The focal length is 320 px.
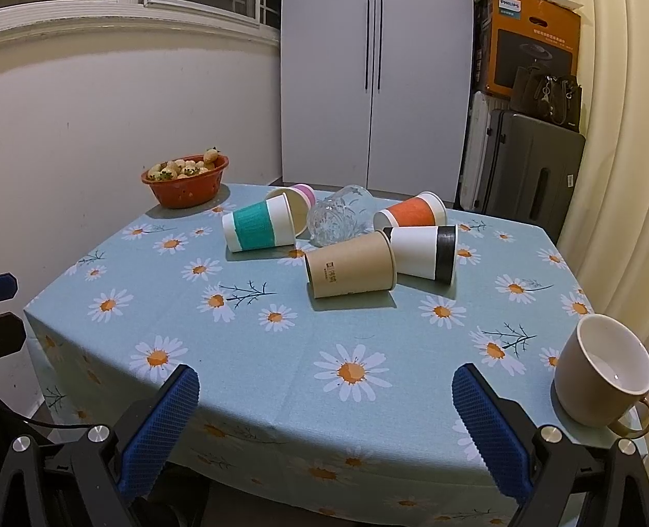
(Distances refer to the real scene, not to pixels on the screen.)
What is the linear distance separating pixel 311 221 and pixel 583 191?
112.2 cm

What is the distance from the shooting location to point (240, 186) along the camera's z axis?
67.2cm

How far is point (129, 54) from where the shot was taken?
625mm

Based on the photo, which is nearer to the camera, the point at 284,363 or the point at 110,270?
the point at 284,363

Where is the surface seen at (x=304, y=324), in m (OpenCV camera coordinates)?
(-0.020, 0.061, 0.316)

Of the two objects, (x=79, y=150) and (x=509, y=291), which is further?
(x=79, y=150)

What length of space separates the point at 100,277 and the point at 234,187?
1.220 feet

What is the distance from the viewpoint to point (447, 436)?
20.5 cm

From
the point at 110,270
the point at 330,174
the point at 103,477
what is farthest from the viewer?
the point at 330,174

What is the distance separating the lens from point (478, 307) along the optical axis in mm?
339

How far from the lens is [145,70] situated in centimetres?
71.2

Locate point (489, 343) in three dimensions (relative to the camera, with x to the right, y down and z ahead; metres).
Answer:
(0.172, 0.081, 0.289)

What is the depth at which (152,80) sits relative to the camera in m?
0.757

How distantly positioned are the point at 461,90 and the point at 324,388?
63.48 inches

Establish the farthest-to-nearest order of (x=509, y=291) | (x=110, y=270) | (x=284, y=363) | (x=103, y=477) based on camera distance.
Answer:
(x=110, y=270), (x=509, y=291), (x=284, y=363), (x=103, y=477)

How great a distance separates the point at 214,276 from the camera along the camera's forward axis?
386mm

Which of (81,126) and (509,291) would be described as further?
(81,126)

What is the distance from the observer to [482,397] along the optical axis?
83 mm

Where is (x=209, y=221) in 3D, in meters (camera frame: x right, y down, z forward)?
(-0.200, -0.074, 0.525)

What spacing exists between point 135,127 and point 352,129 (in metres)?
1.138

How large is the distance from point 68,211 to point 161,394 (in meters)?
0.787

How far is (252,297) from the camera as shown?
1.154 feet

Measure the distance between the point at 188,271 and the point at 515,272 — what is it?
458 mm
